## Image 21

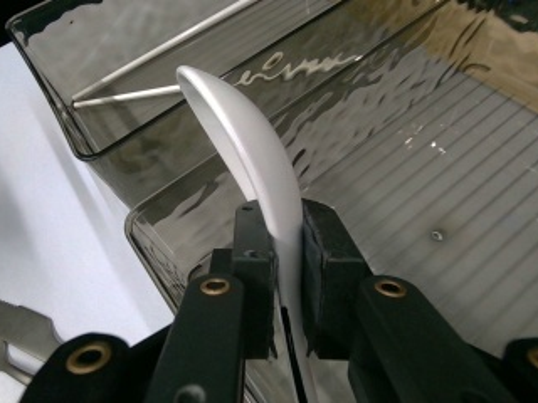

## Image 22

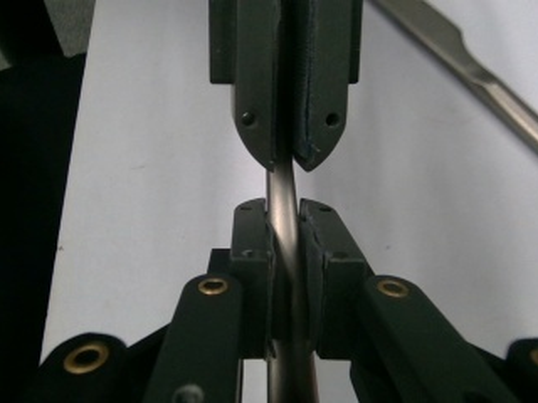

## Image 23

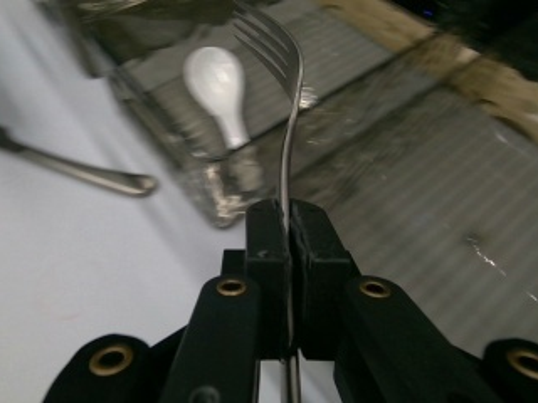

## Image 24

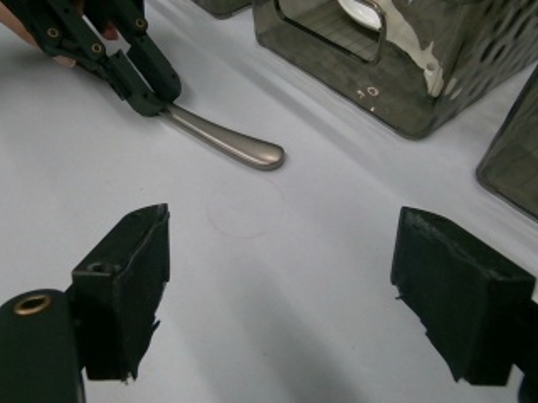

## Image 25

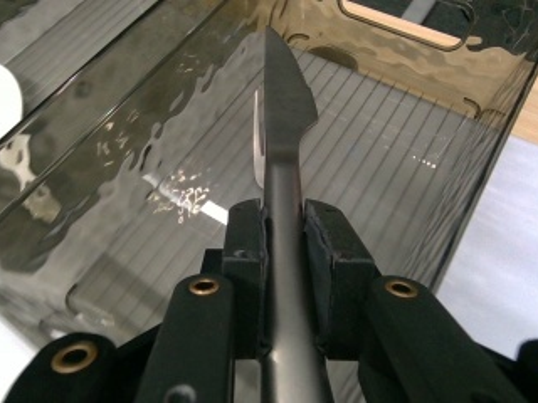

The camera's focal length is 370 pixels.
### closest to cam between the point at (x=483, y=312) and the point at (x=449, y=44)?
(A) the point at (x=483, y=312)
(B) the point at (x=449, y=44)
A

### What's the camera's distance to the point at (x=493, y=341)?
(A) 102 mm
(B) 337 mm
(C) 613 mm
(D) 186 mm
D

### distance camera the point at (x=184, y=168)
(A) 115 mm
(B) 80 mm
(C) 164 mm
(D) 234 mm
D

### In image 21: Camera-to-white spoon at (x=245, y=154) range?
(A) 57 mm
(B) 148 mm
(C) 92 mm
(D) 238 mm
C

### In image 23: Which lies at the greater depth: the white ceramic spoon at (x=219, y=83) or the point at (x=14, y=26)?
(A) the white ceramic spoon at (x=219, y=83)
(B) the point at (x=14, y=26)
B

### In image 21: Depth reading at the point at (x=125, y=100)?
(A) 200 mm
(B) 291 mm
B

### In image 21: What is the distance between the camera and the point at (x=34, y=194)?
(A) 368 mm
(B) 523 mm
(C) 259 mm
C

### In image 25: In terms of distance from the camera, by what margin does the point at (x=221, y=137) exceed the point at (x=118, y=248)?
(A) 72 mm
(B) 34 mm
B

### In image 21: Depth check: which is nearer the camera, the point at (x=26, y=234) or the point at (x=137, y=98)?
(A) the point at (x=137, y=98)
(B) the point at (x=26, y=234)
B

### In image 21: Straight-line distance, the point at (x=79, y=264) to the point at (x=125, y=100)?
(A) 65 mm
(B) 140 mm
B

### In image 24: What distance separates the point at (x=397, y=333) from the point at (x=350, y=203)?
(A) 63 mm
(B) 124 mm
A

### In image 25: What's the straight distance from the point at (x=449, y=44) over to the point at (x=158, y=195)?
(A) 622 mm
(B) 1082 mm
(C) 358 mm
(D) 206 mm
D

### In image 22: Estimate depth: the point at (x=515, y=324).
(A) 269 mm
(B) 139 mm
B

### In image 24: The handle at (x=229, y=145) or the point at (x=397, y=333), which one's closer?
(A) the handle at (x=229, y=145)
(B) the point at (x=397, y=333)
B

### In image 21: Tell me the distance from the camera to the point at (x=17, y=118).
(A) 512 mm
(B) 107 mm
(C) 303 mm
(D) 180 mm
C

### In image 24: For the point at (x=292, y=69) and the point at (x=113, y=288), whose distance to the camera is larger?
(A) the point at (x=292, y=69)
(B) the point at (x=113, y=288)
A

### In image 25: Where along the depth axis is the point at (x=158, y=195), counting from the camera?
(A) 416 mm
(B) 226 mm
B

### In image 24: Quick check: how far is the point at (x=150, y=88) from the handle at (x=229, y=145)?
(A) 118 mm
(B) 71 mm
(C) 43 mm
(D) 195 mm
B

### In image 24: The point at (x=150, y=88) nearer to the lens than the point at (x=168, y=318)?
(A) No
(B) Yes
A

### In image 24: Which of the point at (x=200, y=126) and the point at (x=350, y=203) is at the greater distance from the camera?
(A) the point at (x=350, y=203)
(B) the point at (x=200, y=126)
B

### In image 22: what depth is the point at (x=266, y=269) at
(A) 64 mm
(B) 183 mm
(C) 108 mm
A

